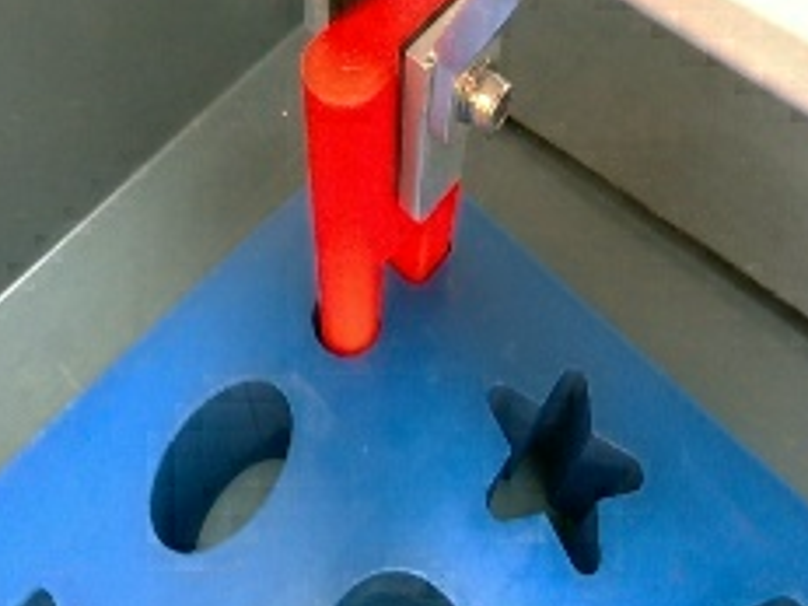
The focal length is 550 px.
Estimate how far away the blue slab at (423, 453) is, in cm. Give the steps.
True size ≈ 20.9 cm
Endpoints: (22, 453), (746, 453)
Size in the image = 746 - 22 = 724 px
Depth = focal length × true size / size in the image = 550 × 20.9 / 724 = 15.9 cm
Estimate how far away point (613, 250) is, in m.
0.25
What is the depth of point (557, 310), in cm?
17.9
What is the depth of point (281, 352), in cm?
17.2
